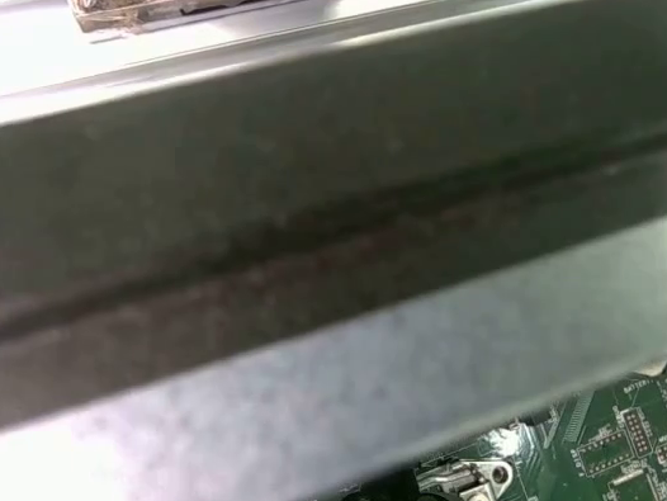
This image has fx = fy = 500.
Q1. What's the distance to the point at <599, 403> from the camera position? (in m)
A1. About 0.176 m

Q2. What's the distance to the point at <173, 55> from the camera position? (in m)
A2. About 0.212 m

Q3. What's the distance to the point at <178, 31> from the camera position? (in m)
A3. About 0.214 m

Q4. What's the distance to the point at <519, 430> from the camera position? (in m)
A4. About 0.170 m

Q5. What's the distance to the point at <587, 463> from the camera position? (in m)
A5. About 0.171 m

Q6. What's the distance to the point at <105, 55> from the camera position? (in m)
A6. About 0.209 m

